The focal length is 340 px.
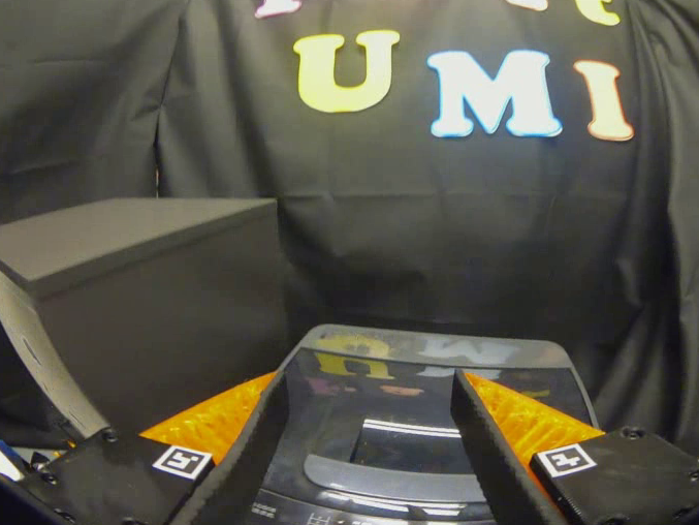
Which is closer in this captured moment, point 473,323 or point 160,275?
point 160,275

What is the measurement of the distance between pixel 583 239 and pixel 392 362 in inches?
29.84

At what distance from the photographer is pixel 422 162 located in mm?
868

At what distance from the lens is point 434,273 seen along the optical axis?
0.922 meters

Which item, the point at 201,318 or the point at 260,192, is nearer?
the point at 201,318

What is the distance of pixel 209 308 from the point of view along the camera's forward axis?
32.9 cm

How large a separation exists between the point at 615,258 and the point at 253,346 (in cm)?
103.0

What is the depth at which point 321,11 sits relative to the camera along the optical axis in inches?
31.86

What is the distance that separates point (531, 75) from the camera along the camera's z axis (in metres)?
0.701

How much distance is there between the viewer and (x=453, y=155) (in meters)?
0.840

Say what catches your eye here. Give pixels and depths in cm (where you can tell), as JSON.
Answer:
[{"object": "washing machine", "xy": [417, 470]}, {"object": "black curtain", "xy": [429, 233], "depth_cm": 90.1}, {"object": "dark box", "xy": [139, 305], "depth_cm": 24.8}]

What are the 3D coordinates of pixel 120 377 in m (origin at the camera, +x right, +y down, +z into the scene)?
(-0.199, 0.115, 0.226)

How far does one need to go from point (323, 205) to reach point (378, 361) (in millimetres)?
638

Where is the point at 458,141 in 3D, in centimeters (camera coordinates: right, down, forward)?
(29.2, -37.6, 82.6)

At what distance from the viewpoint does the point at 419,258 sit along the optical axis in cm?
92.2

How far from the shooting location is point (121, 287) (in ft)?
0.749

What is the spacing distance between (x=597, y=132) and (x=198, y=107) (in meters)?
1.220

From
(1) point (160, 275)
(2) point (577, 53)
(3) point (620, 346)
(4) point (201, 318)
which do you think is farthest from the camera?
(3) point (620, 346)
